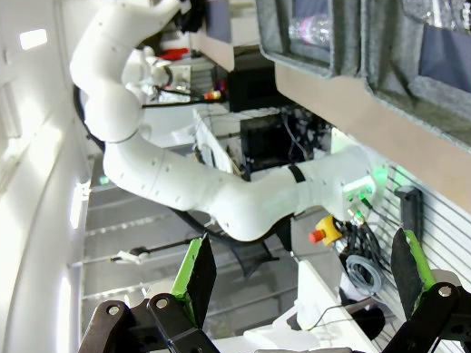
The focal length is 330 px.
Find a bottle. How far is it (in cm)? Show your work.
Position in the image: (311, 29)
Opposite edges: (309, 16), (309, 44)
Size in pixels = 44 - 16 = 28 px
True size ≈ 5.0 cm
Depth = focal length × true size / size in pixels = 330 × 5.0 / 28 = 58.9 cm
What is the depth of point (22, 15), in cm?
278.8
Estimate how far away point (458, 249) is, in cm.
58.0
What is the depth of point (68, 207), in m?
3.467
